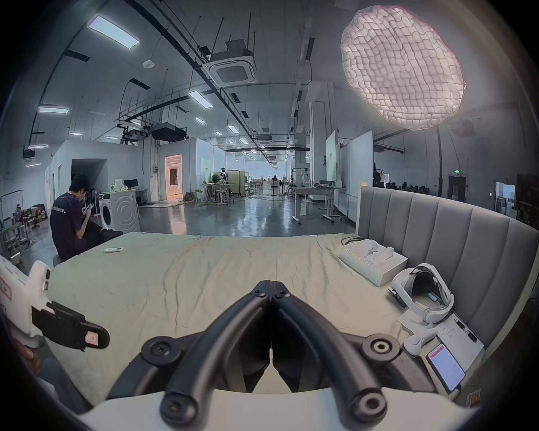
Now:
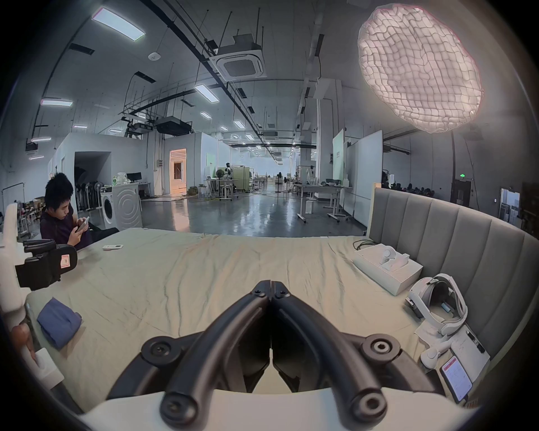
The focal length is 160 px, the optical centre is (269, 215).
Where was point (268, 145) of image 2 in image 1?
[262, 149]
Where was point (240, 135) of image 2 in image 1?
[234, 139]
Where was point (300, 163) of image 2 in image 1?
[295, 166]
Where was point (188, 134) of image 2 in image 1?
[183, 140]
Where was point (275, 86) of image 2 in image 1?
[268, 90]
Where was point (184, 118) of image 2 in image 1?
[178, 124]
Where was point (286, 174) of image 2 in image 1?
[281, 177]
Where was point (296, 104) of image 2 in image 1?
[289, 108]
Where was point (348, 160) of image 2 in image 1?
[341, 161]
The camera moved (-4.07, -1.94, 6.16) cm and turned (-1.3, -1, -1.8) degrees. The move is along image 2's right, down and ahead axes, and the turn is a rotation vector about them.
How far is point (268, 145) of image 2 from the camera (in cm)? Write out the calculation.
In image 1: (262, 149)
Lens distortion: small
With the camera's turn undone = (262, 149) rotated by (1.3, 1, 1.8) degrees = (267, 145)
Parallax in x = 267 − 268 = -1 px, too small to triangulate
Depth ≈ 697.0 cm
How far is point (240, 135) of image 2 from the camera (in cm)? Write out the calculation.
In image 1: (234, 139)
Lens distortion: too large to triangulate
Depth ≈ 729.5 cm
